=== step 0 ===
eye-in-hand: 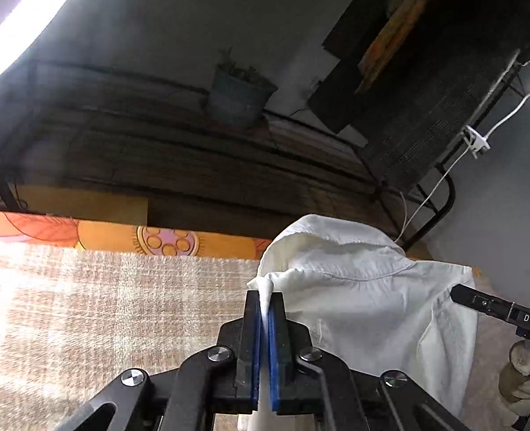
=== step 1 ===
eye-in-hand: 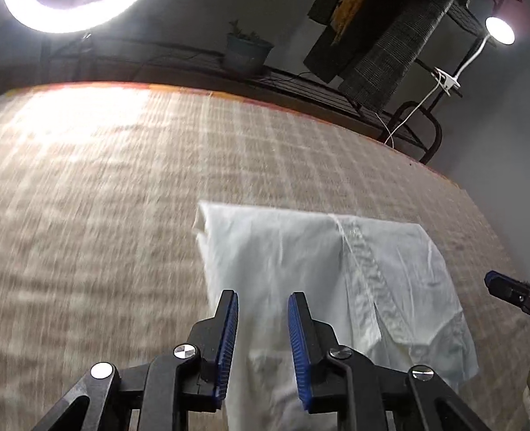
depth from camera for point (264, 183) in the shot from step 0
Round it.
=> I'd estimate 94 cm.
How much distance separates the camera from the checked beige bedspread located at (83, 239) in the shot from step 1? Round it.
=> The camera is 21 cm from the checked beige bedspread located at (83, 239) in the shot from step 1.
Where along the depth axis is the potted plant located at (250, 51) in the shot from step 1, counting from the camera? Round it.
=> The potted plant located at (250, 51) in the shot from step 1 sits about 74 cm away.
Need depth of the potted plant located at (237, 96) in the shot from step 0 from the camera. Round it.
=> I'd say 56 cm.
